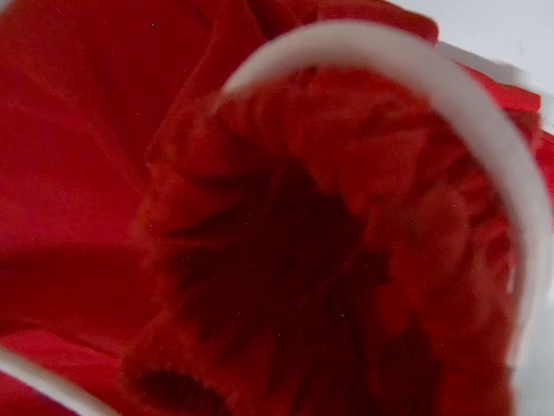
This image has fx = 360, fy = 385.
From where the picture was taken, the spot at x=547, y=405 is about 31.5 centimetres away.
The vector from the spot at x=11, y=177 to the spot at x=47, y=229 has a length of 2.4 centimetres.
When the spot at x=498, y=38 and the spot at x=47, y=229 are compared by distance to the camera, the closer is the spot at x=47, y=229.
Comparing the spot at x=98, y=76 and the spot at x=458, y=47, the more distant object is the spot at x=458, y=47.
Looking at the spot at x=511, y=73 and the spot at x=11, y=177, the one further back is the spot at x=511, y=73.
Between the spot at x=547, y=405 and the spot at x=98, y=76, the distance is 45.0 centimetres.
